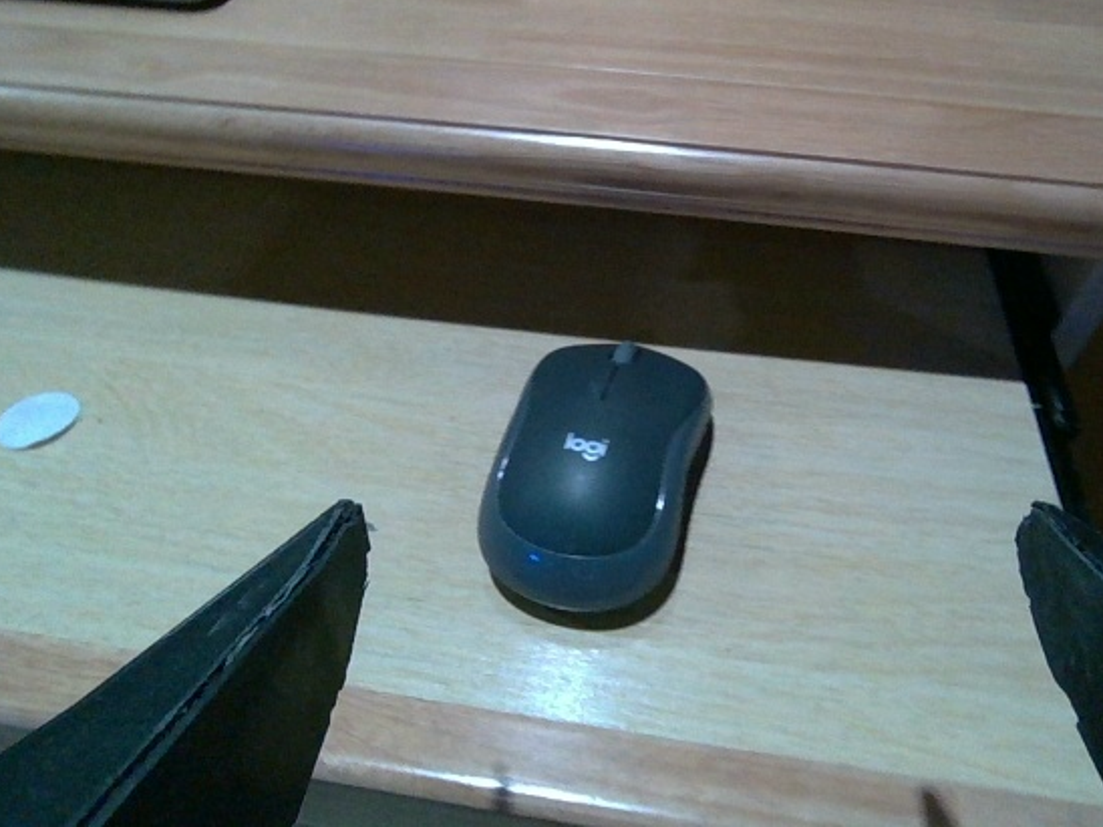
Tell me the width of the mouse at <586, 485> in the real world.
5 centimeters

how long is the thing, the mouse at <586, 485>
8 centimeters

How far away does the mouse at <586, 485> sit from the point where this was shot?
21 centimeters

